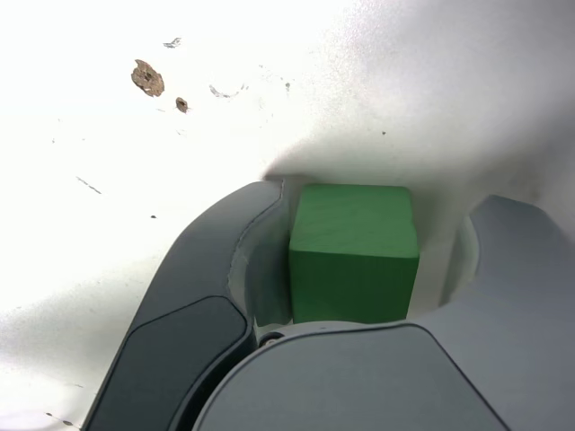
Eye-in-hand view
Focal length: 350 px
Tell me the distance from the viewpoint to the green cube seen at 355,251. Its depth is about 4.2in.
Determine whether the point at 82,187 is positioned at a distance of less than 3in from the camera. True or false? False.
Can you estimate how far the green cube seen at 355,251 is from the point at 16,162? ~6.3in
Not the pixel distance, the real one: how far is the point at 122,211 from the point at 142,250? Best guess: 1.0in.
Could you estimate how far the point at 107,107 is from the camera? Somewhere near 5.3in.
Looking at this photo, what's the depth of the point at 122,211? That's 6.6in.
nearer the camera? the point at 142,250 or the point at 57,56 The closer one is the point at 57,56.
What's the camera depth reading for the point at 16,162? Roughly 6.3in from the viewpoint.
